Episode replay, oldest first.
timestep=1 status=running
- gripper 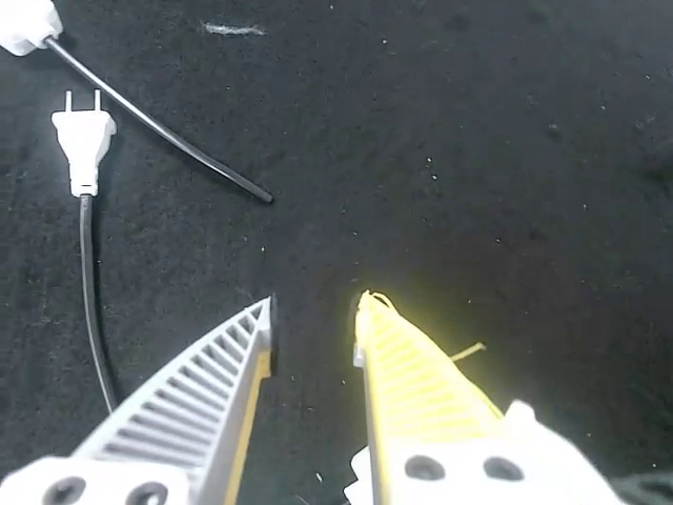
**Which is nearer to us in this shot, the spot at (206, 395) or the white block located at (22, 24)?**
spot at (206, 395)

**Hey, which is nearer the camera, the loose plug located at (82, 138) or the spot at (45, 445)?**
spot at (45, 445)

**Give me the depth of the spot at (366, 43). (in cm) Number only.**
27.6

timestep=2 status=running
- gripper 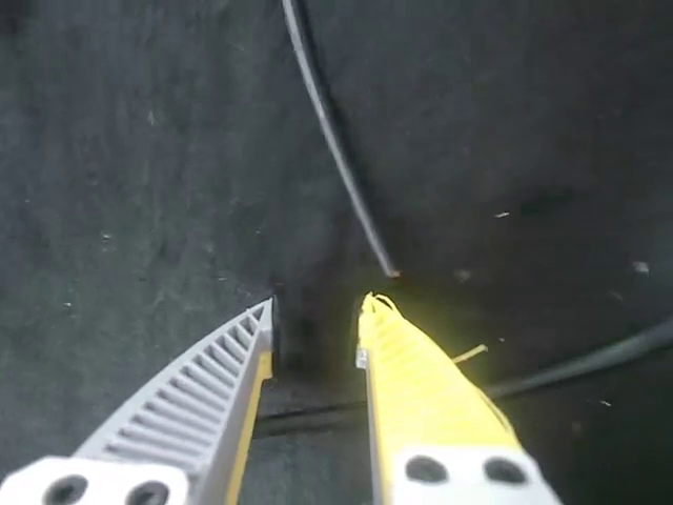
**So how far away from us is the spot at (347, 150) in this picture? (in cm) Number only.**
12.5

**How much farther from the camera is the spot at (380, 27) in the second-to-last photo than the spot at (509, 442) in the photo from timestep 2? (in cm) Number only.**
20.2

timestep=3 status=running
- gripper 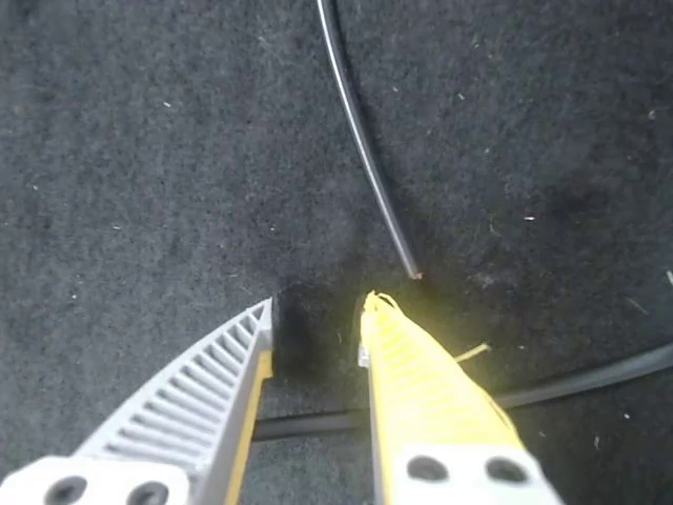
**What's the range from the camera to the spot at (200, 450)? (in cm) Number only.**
7.6

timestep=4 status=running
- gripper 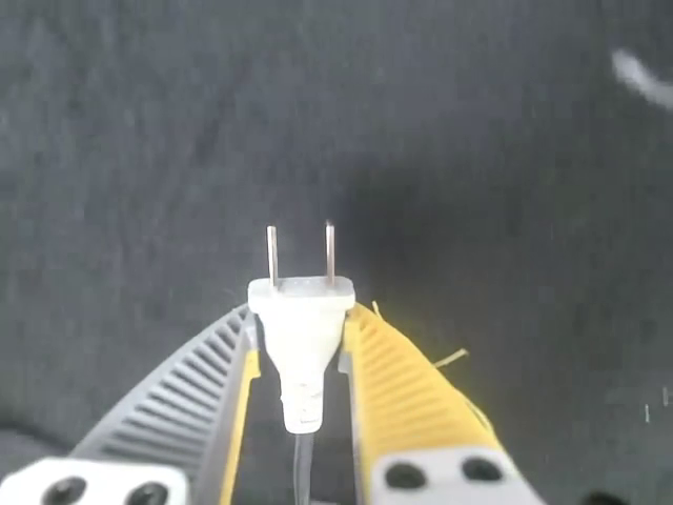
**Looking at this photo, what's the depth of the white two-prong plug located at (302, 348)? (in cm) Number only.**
12.3

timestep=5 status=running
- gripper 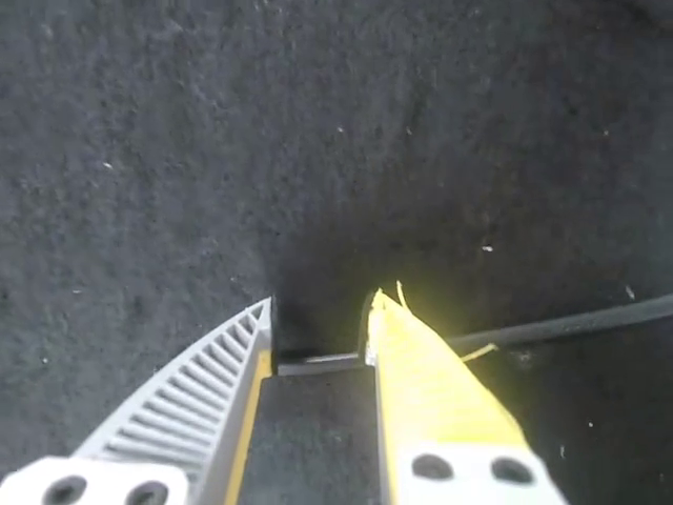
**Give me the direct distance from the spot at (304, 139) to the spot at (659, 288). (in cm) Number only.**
9.3

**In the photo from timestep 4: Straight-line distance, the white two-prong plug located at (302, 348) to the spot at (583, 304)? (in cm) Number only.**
9.1

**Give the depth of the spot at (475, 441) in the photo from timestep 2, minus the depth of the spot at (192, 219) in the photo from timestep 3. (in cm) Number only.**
-4.5

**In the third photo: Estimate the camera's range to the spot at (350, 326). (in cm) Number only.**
12.3

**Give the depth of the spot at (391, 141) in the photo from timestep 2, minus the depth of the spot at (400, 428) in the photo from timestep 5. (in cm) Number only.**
4.2

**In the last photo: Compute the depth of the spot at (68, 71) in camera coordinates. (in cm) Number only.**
11.4

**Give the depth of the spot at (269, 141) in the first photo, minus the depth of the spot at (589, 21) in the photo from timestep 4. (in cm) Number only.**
13.0

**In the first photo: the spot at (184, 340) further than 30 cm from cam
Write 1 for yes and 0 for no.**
0

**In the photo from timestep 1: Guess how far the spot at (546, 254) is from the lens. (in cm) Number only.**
23.9

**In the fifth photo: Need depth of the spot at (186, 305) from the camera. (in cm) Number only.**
12.5

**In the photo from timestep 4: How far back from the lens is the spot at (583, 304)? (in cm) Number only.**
15.0

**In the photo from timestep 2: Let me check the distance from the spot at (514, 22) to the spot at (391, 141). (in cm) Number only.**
4.1

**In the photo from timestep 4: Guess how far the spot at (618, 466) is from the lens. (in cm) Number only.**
19.0

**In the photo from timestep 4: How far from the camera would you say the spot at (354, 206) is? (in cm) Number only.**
13.1

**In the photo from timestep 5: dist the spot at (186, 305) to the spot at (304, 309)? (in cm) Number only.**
3.1

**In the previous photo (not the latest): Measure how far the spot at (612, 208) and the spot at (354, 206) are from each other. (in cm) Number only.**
7.2

